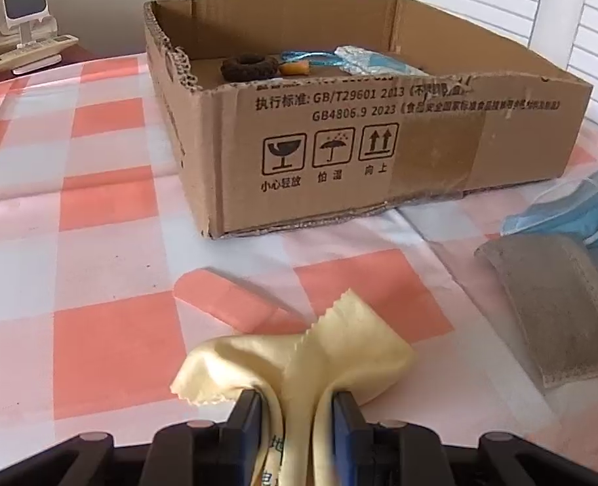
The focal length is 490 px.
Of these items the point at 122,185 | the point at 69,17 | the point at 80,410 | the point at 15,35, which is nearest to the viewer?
the point at 80,410

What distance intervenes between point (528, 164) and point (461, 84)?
0.304ft

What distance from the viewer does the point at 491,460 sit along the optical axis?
8.1 centimetres

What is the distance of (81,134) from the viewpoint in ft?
1.05

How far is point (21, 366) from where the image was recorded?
17.0 cm

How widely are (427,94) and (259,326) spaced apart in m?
0.14

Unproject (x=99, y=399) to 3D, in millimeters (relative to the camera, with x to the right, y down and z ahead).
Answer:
(-74, 57, 164)

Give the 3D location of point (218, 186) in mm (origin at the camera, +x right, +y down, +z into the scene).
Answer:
(-35, -25, 212)

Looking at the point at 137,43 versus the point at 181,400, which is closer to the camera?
the point at 181,400

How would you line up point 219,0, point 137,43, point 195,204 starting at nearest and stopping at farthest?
1. point 195,204
2. point 219,0
3. point 137,43

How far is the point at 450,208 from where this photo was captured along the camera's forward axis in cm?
27.4

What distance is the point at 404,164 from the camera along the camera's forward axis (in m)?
0.25

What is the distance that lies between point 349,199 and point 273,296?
2.70 inches

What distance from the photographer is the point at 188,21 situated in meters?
0.38

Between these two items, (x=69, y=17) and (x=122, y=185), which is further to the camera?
(x=69, y=17)

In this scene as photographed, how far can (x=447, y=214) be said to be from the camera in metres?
0.27

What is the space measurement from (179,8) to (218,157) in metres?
0.24

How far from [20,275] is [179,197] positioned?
9.6cm

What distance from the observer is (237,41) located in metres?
0.41

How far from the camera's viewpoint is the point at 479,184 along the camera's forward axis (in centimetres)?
27.9

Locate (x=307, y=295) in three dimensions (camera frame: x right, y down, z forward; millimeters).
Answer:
(4, 23, 213)

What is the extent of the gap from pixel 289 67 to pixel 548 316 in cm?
27.9

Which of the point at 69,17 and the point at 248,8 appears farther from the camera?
the point at 69,17
